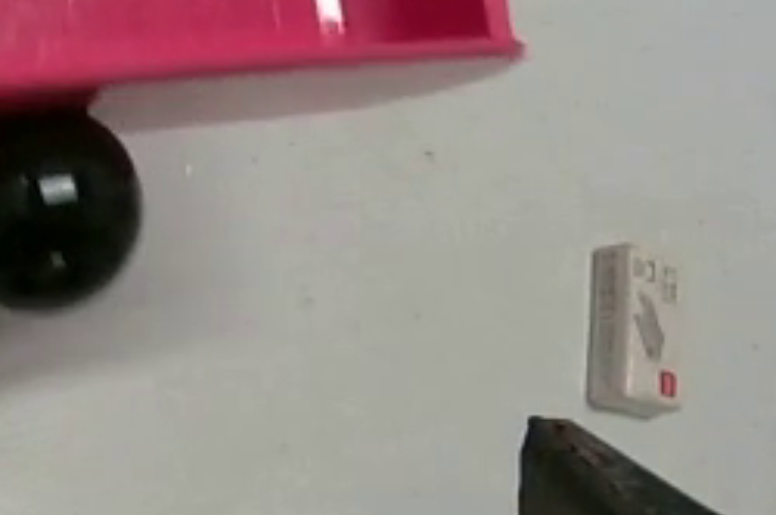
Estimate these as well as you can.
The length of the small white block is about 2 inches.
Out of the black knob at 35,200 and the small white block, closest to the camera is the black knob.
